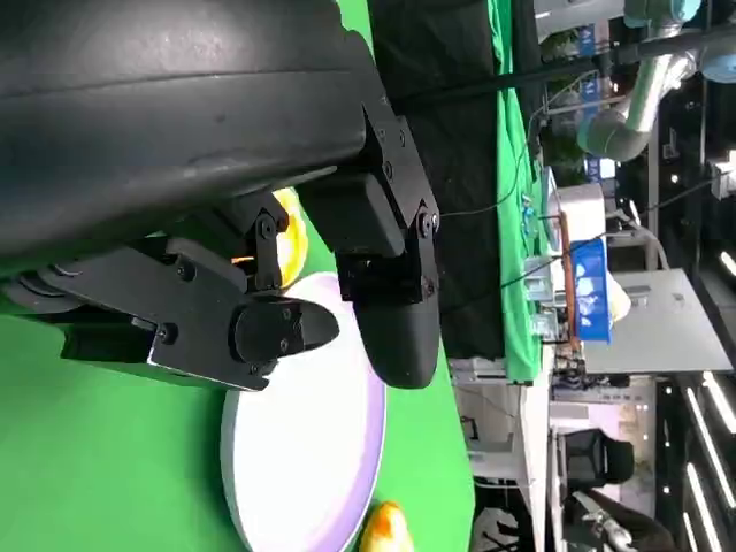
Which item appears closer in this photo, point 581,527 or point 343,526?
point 343,526

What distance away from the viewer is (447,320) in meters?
1.06

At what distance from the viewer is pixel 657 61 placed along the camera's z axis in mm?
1235

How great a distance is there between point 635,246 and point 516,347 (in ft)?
16.67

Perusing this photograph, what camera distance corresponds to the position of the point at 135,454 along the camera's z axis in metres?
0.20

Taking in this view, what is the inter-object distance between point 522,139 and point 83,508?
1.04 metres

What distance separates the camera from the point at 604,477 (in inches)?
118.79

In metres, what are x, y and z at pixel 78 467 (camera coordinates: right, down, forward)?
(-0.117, 0.075, 0.177)

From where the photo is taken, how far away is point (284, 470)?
0.966 ft

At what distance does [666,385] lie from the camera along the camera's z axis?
5.33m

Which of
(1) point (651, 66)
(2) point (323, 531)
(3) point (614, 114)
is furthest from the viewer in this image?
(3) point (614, 114)

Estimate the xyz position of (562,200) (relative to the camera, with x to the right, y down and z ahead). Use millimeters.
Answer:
(832, -341, 1993)

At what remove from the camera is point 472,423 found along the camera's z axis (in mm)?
3146

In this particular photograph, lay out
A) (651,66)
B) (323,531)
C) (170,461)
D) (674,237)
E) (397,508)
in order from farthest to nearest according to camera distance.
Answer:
(674,237) → (651,66) → (397,508) → (323,531) → (170,461)

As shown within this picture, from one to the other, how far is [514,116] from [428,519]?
29.13 inches

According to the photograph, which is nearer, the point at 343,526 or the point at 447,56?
the point at 343,526

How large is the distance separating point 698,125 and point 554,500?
197.05 inches

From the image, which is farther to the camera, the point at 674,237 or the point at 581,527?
the point at 674,237

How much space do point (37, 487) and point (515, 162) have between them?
34.79 inches

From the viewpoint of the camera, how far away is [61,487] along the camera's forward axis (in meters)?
0.17

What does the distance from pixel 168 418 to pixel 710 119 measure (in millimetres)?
6526

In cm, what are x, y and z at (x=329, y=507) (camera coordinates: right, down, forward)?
(-3.3, 17.1, 33.4)

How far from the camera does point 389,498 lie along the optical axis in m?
0.45
